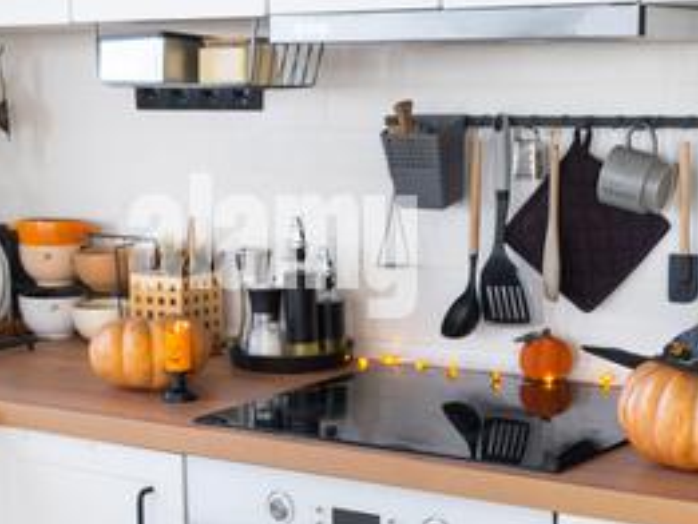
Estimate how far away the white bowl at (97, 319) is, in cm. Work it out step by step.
Opposite edges: (75, 332), (123, 299)
Actual span ≈ 11.9 cm
Span in the image = √((123 - 75)² + (332 - 299)²) = 58 px
Focal length ≈ 1690 px
Distance = focal length × actual span / span in the image = 1690 × 11.9 / 58 = 346.7 cm
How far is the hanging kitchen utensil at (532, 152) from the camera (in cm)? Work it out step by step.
Opposite edges: (530, 129), (530, 181)
Actual span ≈ 9.0 cm
Span in the image = 181 - 129 = 52 px
Distance = focal length × actual span / span in the image = 1690 × 9.0 / 52 = 292.5 cm
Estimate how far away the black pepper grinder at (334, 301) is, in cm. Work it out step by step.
Opposite edges: (329, 249), (332, 353)
Actual span ≈ 19.3 cm
Span in the image = √((332 - 329)² + (353 - 249)²) = 104 px
Distance = focal length × actual span / span in the image = 1690 × 19.3 / 104 = 313.6 cm
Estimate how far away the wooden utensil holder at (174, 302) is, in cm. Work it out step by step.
Opposite edges: (127, 311), (223, 311)
Actual span ≈ 18.8 cm
Span in the image = 223 - 127 = 96 px
Distance = focal length × actual span / span in the image = 1690 × 18.8 / 96 = 331.0 cm
